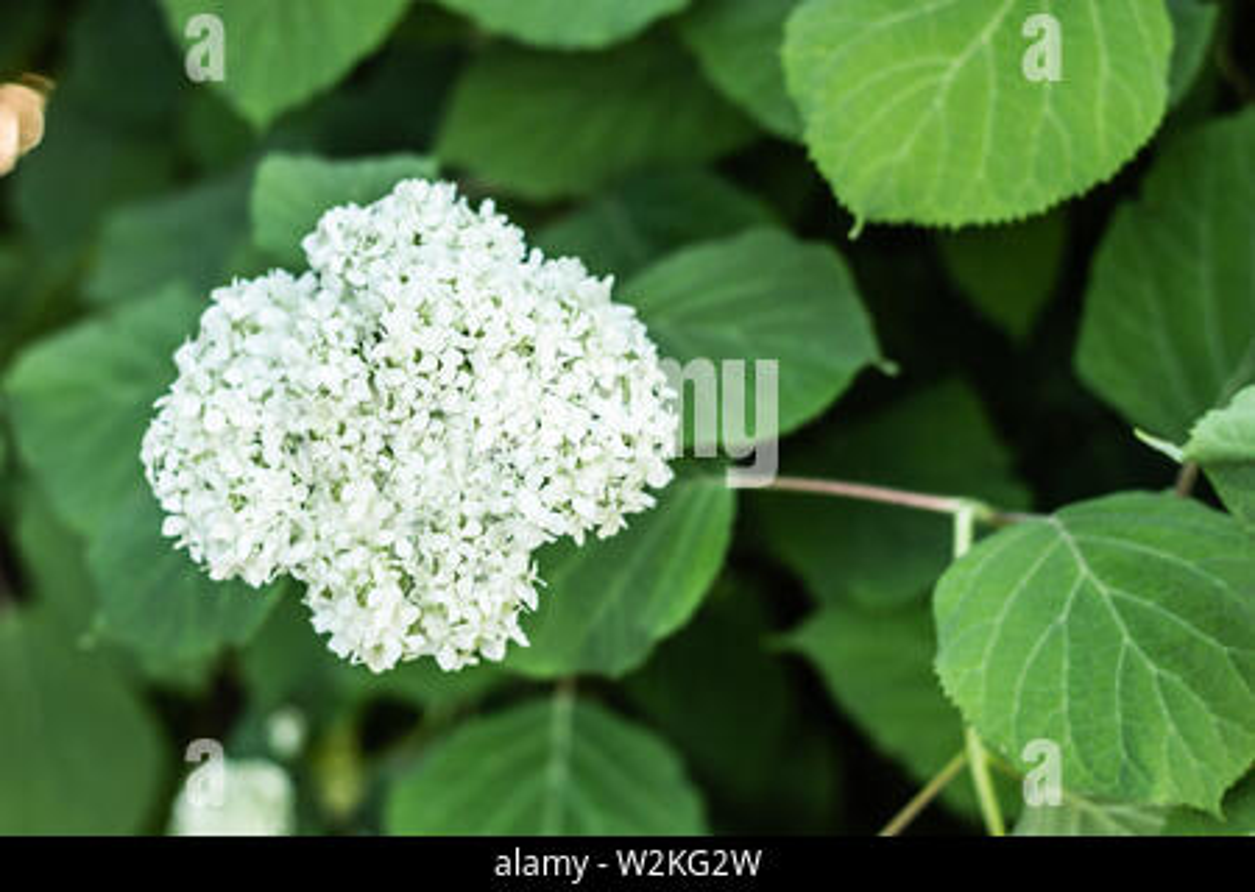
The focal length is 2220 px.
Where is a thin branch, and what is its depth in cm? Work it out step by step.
Position in the image: (896, 497)
Edge pixels: (759, 486), (1030, 517)
Apparent size = √((1030 - 759)² + (517 - 486)²) = 273 px
True size ≈ 9.1 cm
Distance = focal length · true size / apparent size = 2220 · 9.1 / 273 = 74.0 cm
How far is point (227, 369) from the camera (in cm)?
62.1
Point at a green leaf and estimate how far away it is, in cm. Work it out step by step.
Position in the image: (548, 779)
Edge pixels: (397, 781), (684, 776)
Apparent size = √((684 - 397)² + (781 - 776)²) = 287 px
True size ≈ 10.5 cm
Distance = focal length · true size / apparent size = 2220 · 10.5 / 287 = 81.2 cm
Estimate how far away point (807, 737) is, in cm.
95.4
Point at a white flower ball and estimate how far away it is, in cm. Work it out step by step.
Position in the image: (411, 427)
Edge pixels: (154, 489), (656, 360)
Apparent size = √((656 - 154)² + (489 - 360)²) = 518 px
True size ≈ 14.2 cm
Distance = focal length · true size / apparent size = 2220 · 14.2 / 518 = 60.9 cm
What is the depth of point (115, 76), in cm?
107.4
